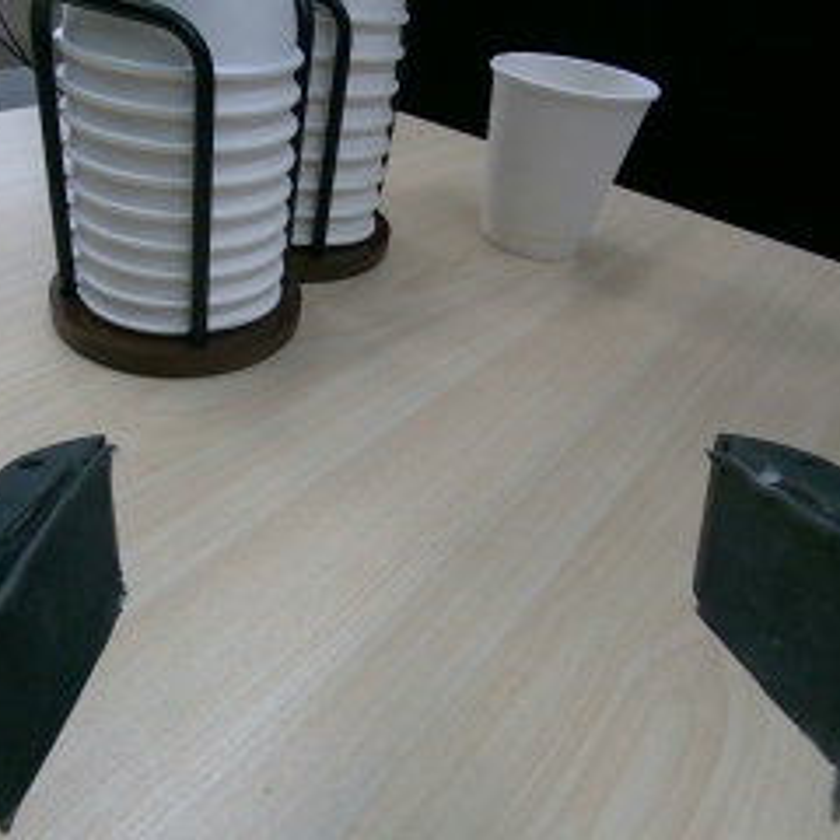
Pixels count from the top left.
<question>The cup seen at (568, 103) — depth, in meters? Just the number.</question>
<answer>0.37</answer>
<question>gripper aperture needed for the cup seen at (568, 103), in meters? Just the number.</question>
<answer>0.07</answer>
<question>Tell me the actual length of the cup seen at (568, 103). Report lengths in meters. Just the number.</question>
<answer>0.11</answer>
